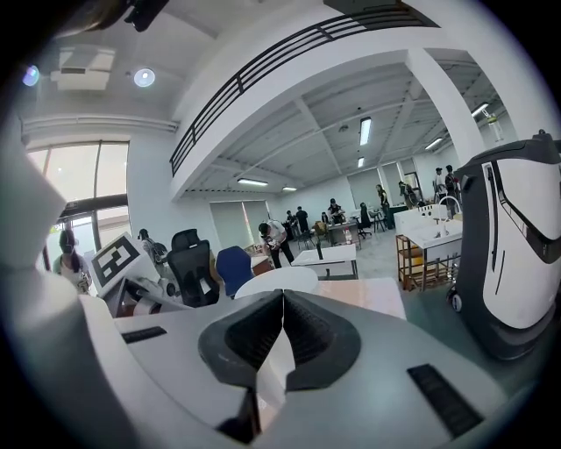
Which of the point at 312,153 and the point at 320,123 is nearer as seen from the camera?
the point at 320,123

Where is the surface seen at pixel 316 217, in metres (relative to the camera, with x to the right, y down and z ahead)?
(1.312, -0.286, 5.061)

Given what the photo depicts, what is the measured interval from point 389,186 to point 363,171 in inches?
49.10

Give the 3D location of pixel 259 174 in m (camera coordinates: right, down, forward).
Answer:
(-0.672, -1.452, 3.650)

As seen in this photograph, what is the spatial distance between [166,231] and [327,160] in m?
5.366

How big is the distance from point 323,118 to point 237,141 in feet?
5.502

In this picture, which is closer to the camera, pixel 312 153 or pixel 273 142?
pixel 273 142

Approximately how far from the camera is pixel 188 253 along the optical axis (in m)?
1.107

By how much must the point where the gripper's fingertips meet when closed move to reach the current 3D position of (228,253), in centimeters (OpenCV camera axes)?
(-67.5, 32.0, 147.9)

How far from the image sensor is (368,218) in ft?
12.318

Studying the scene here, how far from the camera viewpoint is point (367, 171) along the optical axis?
4499 mm

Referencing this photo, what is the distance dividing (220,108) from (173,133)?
2925 mm

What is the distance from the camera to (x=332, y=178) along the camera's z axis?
15.650 feet

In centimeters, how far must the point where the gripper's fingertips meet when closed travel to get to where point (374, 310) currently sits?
43.1

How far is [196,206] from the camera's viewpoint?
12.321ft

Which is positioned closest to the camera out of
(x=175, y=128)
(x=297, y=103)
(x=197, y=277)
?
(x=197, y=277)

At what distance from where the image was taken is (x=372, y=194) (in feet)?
14.788

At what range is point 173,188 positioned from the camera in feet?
9.533

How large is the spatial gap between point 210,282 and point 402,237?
7.699ft

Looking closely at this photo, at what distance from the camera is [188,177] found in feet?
7.665

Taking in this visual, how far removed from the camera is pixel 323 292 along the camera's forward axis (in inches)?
20.30

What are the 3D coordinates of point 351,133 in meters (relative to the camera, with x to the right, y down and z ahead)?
(1.670, -2.207, 2.641)

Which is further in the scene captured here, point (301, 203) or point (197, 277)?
point (301, 203)

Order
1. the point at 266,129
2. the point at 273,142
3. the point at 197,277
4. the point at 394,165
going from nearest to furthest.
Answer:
the point at 197,277 → the point at 266,129 → the point at 273,142 → the point at 394,165

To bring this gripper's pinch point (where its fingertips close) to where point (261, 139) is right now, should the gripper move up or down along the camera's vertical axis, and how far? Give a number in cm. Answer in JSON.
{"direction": "up", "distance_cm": 173.9}

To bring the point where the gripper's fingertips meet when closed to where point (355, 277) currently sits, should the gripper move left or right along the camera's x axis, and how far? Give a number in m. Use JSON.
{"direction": "right", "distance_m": 0.796}

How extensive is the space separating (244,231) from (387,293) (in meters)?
5.143
